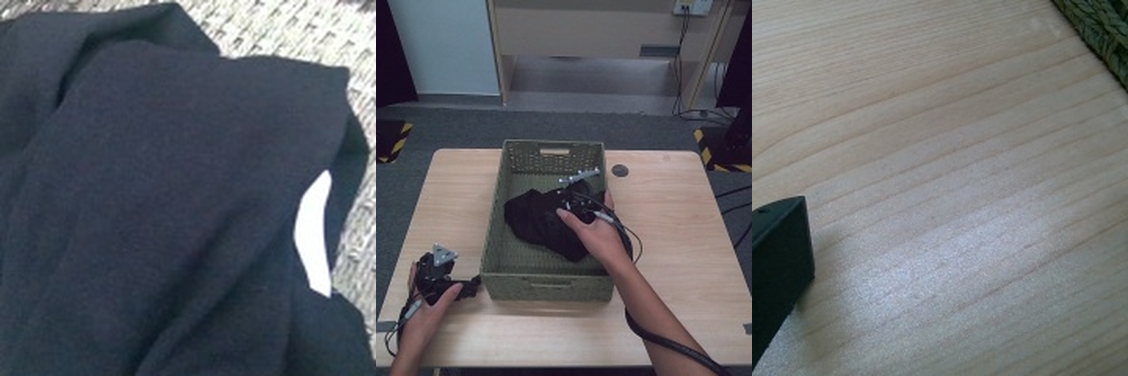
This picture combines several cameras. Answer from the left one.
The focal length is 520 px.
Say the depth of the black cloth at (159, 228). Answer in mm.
Its depth is about 145mm.
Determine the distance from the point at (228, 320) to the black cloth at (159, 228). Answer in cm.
Straight line: 3.2cm.
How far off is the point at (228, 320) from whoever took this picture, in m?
It's 0.142m away.
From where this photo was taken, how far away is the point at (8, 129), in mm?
Depth: 195mm.
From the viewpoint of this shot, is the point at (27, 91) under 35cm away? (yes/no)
Yes
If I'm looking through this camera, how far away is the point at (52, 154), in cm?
The depth is 16.6cm.
